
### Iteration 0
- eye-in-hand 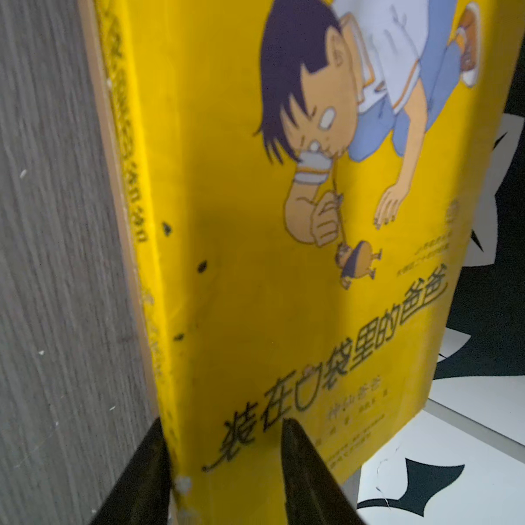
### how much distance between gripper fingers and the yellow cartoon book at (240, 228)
2.5 inches.


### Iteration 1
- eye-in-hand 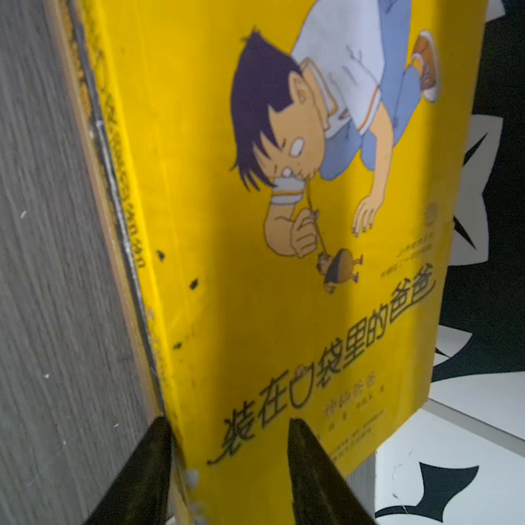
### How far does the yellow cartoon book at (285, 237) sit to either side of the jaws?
Right by 0.7 inches.

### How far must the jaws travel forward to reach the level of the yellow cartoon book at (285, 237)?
0.8 inches.

